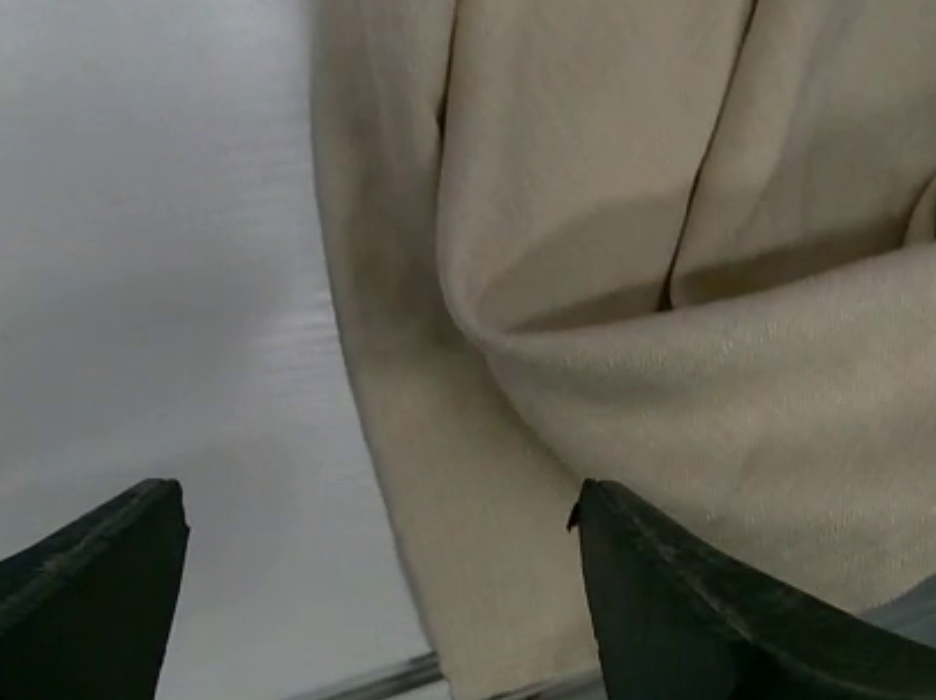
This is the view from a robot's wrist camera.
> Is the cloth at column 736, row 142 sitting left or right of the fingertips?
A. left B. right
B.
> How much more must the gripper move forward for its fingers to be level with the cloth at column 736, row 142?
A. 0.13 meters B. 0.25 meters C. 0.07 meters
A.
